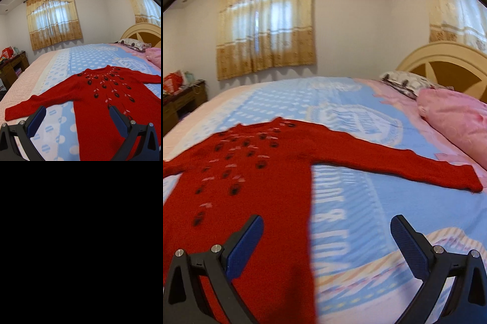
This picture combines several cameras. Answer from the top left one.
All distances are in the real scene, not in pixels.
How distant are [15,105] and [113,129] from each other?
0.456 metres

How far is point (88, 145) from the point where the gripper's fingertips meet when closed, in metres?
0.127

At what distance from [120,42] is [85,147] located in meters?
1.561

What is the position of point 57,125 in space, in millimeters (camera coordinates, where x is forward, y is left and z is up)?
(208, 75, -147)

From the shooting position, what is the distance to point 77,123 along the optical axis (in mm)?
207

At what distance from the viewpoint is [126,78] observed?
0.358 metres

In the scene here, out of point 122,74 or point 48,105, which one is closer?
point 48,105

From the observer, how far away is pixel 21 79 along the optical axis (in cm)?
52.5

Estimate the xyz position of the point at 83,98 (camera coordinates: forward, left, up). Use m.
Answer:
(0.289, -0.012, -0.070)

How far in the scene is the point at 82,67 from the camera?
530mm

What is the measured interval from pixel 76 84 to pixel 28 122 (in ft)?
0.998

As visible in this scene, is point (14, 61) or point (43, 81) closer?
point (43, 81)

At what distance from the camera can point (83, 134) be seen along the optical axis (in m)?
0.172

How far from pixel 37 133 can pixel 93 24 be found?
7.902 feet

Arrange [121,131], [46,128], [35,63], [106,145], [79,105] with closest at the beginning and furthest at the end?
[121,131], [106,145], [46,128], [79,105], [35,63]

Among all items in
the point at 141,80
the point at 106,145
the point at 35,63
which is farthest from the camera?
the point at 35,63

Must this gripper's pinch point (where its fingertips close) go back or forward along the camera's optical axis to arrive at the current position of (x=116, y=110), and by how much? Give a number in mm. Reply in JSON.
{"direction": "back", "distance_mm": 41}

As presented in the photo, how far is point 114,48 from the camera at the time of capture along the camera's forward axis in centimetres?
89.4

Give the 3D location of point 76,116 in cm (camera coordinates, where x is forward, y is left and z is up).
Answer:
(22.9, 1.1, -11.7)

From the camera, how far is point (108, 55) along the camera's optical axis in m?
0.694

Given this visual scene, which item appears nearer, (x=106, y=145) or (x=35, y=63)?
(x=106, y=145)

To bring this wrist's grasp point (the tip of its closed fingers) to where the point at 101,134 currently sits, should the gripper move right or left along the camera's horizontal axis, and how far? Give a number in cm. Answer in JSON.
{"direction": "right", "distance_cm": 6.6}

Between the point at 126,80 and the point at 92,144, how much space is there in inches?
13.11

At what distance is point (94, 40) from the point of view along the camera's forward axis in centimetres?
200.2

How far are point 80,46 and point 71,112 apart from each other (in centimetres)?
122.6

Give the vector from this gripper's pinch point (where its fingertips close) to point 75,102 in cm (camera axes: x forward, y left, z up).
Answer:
(14.8, 1.1, -4.2)

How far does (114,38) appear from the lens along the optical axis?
182.0 centimetres
